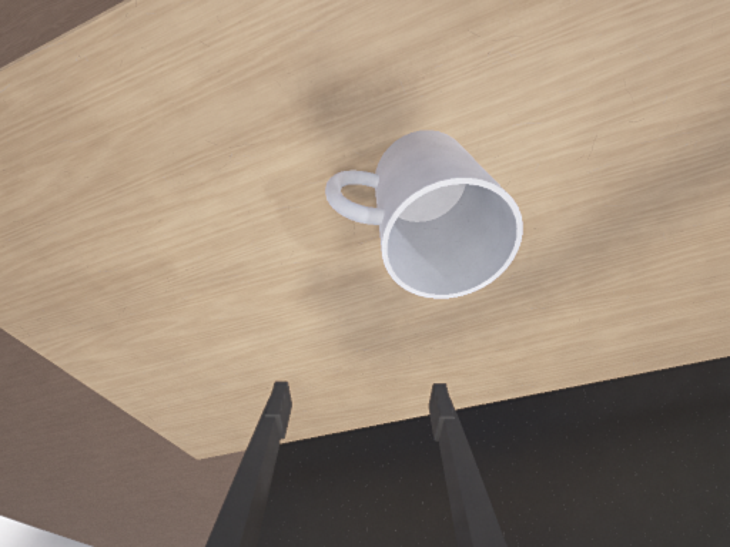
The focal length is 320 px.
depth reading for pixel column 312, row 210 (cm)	27.9
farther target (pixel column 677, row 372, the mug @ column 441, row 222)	pixel column 677, row 372
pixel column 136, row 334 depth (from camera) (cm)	36.9
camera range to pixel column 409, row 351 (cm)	39.4
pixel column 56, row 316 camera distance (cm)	35.1
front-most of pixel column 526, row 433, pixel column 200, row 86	pixel column 200, row 86
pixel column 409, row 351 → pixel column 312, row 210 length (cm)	21.7
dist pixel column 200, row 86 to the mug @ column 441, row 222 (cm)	20.8
